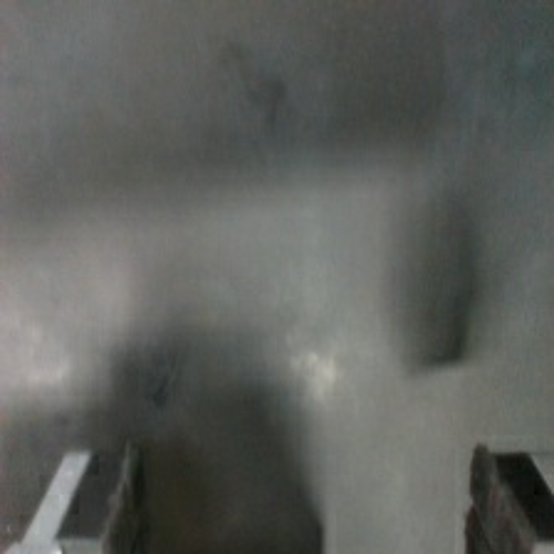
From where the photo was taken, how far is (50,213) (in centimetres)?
7.5

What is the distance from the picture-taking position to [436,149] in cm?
7.8

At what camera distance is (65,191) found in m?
0.07

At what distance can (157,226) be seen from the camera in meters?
0.08

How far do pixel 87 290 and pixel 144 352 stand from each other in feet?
0.04

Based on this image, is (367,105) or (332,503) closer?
(367,105)

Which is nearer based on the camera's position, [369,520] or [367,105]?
[367,105]

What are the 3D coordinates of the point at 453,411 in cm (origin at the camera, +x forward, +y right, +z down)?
(9.7, 4.3, 1.9)

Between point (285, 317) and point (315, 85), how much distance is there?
2.9 cm

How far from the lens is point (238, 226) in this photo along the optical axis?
79 millimetres

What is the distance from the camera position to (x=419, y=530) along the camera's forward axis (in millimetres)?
107

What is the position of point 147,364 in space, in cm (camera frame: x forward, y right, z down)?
(8.5, -2.9, 1.1)

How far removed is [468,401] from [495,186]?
0.03 metres

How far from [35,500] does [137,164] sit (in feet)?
0.18

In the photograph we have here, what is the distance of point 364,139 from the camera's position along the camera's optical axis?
0.08 m

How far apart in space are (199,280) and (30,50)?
3.7cm

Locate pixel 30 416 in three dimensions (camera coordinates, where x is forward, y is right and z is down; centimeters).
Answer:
(8.6, -5.5, 1.8)

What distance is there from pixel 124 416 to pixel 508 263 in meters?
0.09

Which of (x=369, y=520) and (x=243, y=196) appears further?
(x=369, y=520)

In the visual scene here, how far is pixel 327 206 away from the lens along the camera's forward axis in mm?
80

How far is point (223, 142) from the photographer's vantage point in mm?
74
